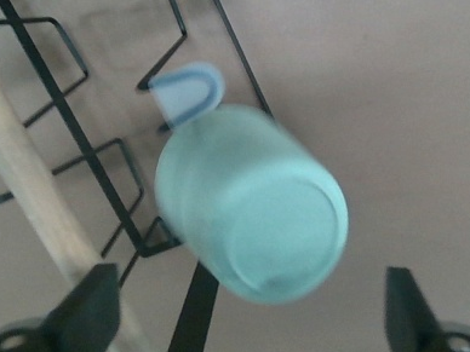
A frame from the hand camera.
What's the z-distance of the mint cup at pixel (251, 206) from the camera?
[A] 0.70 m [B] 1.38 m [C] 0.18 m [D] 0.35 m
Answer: [C] 0.18 m
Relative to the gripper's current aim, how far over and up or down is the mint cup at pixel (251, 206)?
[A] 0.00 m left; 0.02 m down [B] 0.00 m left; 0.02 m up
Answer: [B] 0.00 m left; 0.02 m up
